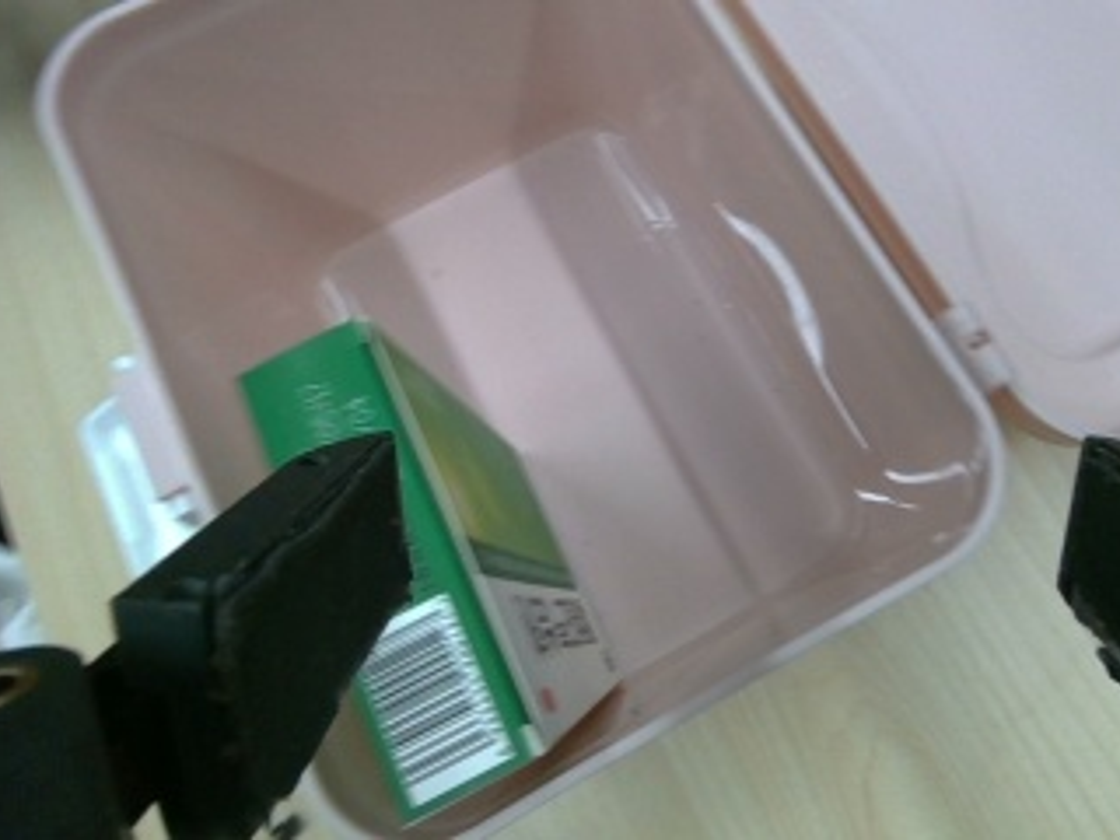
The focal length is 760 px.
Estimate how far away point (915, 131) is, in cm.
20.4
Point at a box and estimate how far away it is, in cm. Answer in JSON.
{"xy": [491, 663], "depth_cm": 13.5}
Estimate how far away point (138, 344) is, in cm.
17.2
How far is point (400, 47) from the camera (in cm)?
24.0
